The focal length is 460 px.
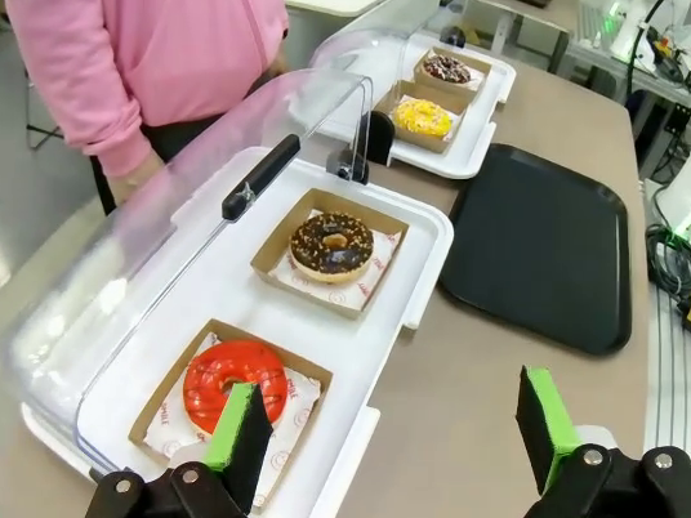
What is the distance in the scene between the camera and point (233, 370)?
38.8 cm

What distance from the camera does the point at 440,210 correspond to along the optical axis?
0.602 meters

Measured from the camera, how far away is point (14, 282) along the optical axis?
1.328 meters

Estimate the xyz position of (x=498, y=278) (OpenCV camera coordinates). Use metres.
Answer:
(0.180, 0.024, 0.529)

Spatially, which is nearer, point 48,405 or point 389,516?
point 48,405

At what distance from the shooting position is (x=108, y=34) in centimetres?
43.7

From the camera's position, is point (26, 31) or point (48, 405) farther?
point (26, 31)

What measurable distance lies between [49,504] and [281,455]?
225 millimetres

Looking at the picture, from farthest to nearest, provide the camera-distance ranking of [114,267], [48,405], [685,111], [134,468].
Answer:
[685,111], [134,468], [114,267], [48,405]

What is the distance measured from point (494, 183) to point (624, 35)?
4.431ft

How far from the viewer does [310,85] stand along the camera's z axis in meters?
0.435

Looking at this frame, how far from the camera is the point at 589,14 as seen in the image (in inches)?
69.82

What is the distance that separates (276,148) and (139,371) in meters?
0.251

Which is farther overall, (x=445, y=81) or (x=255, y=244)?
(x=445, y=81)

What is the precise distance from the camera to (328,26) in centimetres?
109.4

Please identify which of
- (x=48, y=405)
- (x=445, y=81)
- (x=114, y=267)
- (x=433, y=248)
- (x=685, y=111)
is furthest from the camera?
(x=685, y=111)

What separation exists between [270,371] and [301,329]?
0.076m

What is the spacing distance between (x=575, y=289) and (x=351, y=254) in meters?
0.285

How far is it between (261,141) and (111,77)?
235 millimetres

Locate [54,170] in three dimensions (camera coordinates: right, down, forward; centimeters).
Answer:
(-125.9, -38.0, 172.0)

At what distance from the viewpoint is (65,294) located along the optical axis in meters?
0.265

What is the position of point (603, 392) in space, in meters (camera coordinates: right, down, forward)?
(0.279, 0.146, 0.438)

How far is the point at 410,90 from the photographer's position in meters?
0.785
